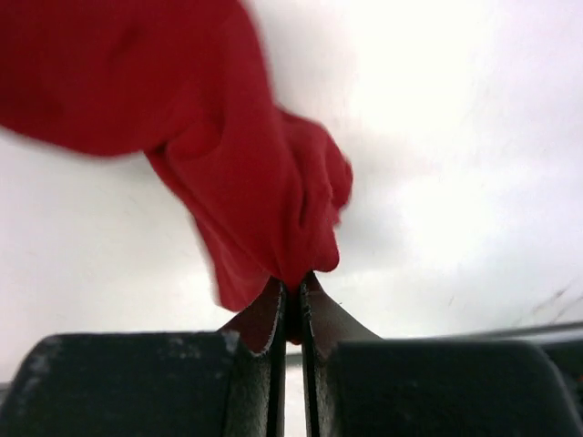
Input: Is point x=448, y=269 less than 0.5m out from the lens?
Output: Yes
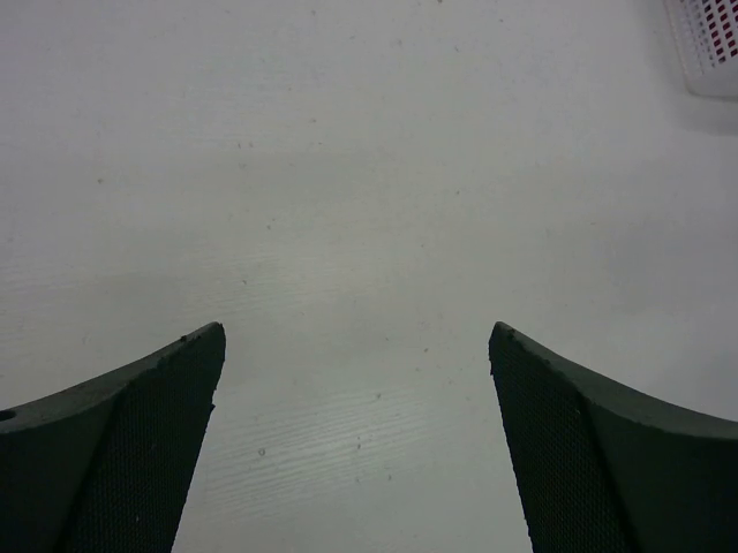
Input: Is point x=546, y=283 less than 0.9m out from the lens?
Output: Yes
